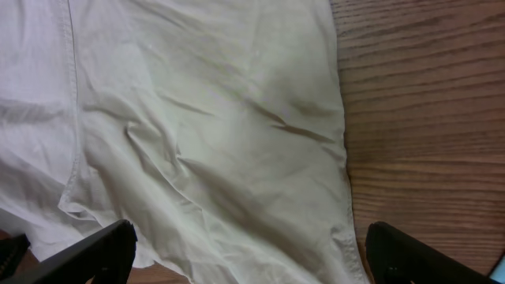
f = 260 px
The straight-line distance between the gripper tips and the cloth at pixel 172,110 is 20.8cm.
